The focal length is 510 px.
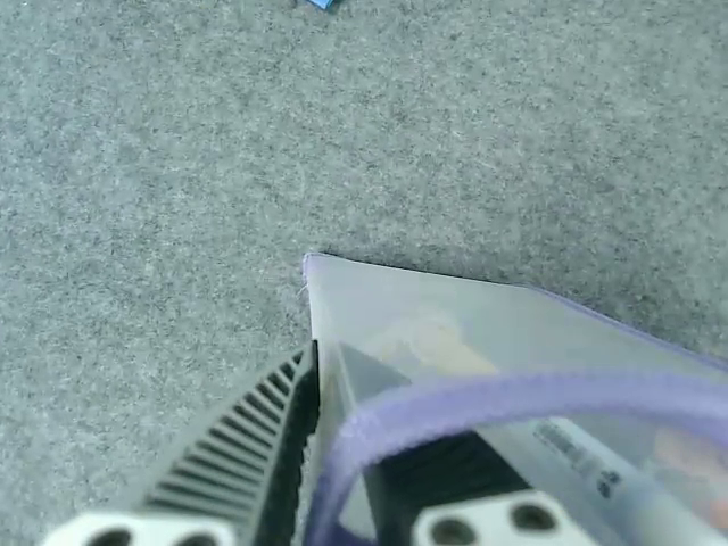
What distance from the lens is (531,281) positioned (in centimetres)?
29.1

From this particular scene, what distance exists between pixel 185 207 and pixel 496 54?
0.208 metres

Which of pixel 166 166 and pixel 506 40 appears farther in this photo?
pixel 506 40

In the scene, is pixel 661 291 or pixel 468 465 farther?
pixel 661 291

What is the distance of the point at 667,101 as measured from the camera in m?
0.315

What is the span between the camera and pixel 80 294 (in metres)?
0.281

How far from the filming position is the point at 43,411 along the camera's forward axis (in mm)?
269

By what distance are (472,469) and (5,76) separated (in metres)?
0.349

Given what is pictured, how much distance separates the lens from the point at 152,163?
0.971 ft

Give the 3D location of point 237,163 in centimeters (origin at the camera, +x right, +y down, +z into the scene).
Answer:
(-7.3, -6.4, 30.0)

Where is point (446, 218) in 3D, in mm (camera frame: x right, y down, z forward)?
(49, -32, 296)

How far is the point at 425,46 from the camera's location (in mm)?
316

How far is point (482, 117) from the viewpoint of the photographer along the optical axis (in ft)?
1.012

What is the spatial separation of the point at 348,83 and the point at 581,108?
0.142 metres

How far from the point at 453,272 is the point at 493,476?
0.693 ft

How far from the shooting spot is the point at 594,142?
1.010 feet

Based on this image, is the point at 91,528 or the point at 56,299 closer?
the point at 91,528
